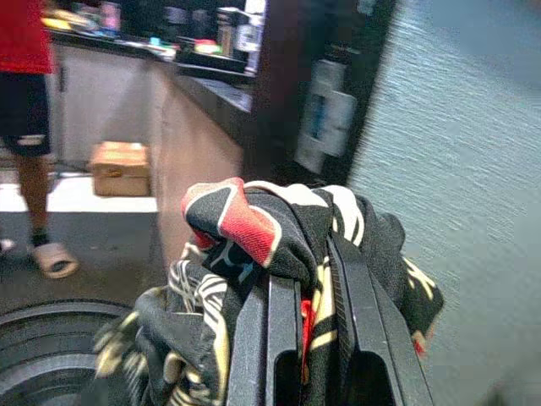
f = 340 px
Of pixel (392,188) and pixel (486,279), which lies nearer to the camera?

pixel (392,188)

Judging from the image, how far is pixel (183,362) from pixel (14,129)?

129.2 centimetres

I'd like to know the distance between pixel (24,377) and pixel (392,188).

45.1 centimetres

Please tell me the depth of pixel (415,205) as seen from the camera.

25.8 centimetres

